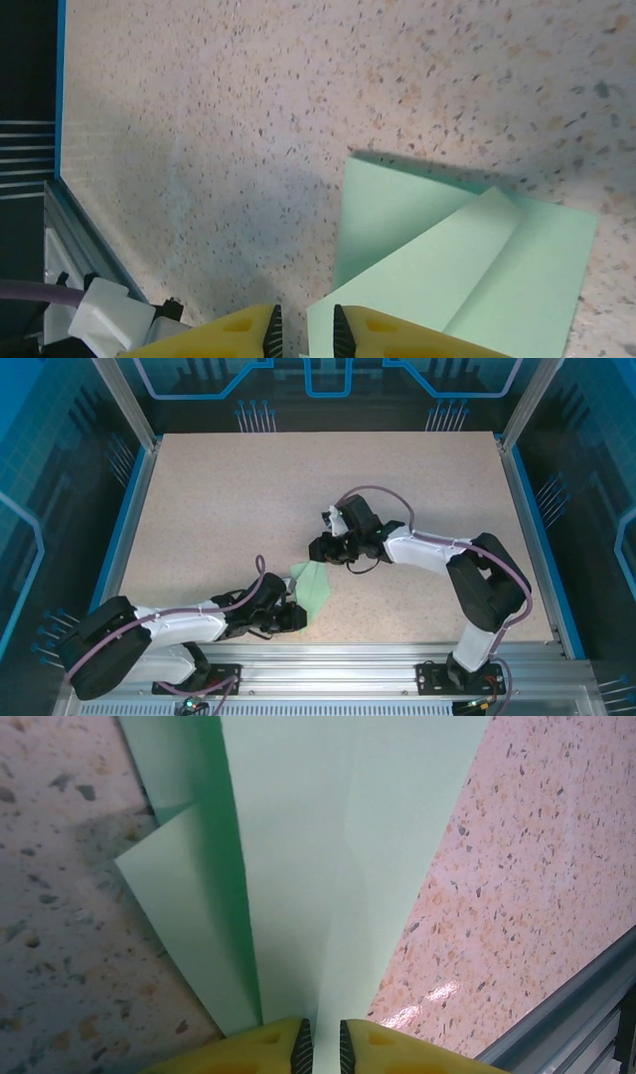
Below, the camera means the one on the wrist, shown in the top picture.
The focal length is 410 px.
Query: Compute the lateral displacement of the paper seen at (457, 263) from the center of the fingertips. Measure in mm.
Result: right by 52mm
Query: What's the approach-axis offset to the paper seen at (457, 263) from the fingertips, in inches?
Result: 1.8in
